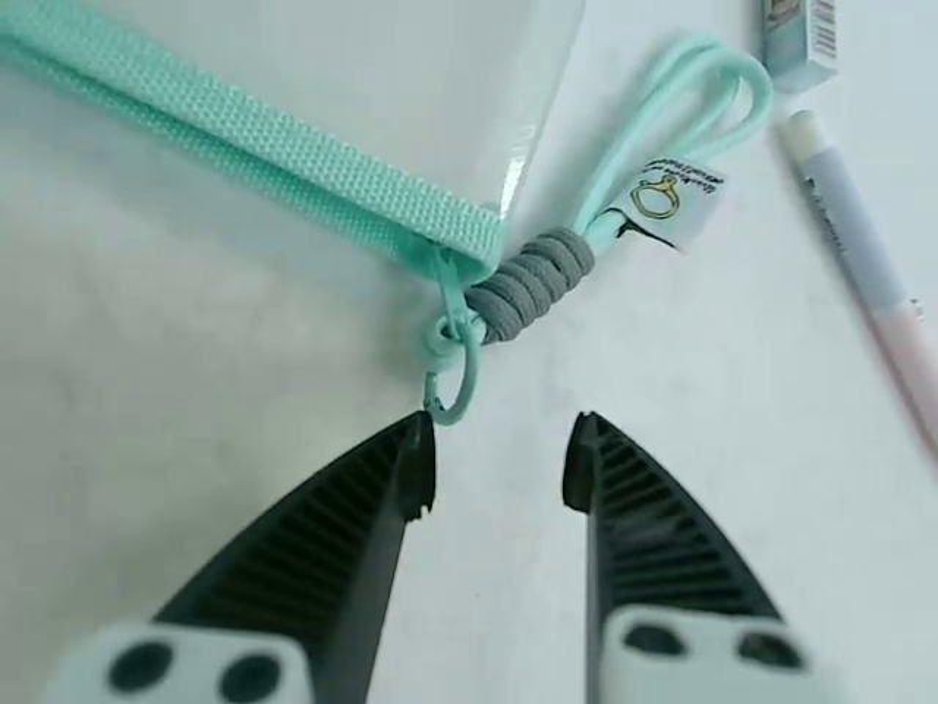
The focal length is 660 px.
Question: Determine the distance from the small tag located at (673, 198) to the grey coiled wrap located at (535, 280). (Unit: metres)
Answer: approx 0.052 metres

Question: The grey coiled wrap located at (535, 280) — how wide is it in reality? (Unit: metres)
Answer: Just about 0.016 metres.

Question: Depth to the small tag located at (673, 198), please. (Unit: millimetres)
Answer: It's 187 millimetres away.

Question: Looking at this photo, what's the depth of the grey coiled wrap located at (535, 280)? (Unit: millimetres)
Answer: Approximately 166 millimetres.

